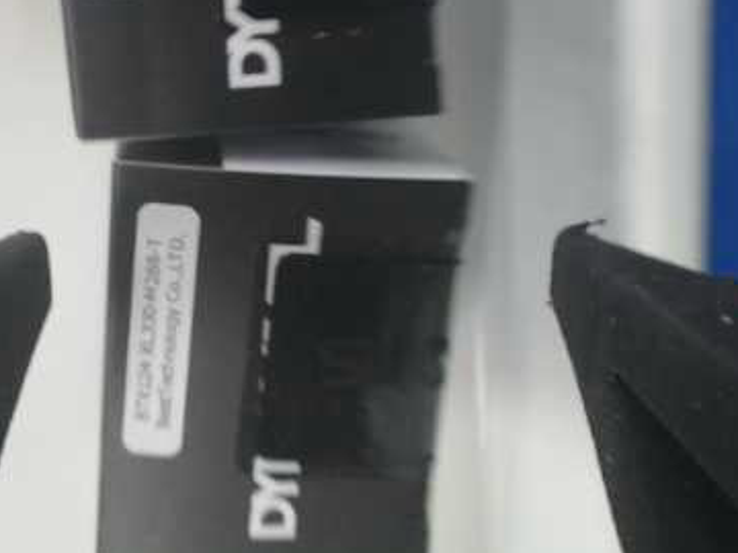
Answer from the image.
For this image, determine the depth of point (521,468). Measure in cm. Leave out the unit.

23.6

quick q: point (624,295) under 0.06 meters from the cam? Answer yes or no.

no

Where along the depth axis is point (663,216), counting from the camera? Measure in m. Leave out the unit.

0.207

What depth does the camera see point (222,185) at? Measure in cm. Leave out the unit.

17.0

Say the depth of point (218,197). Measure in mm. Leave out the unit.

170

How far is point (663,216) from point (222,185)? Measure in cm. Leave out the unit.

7.4

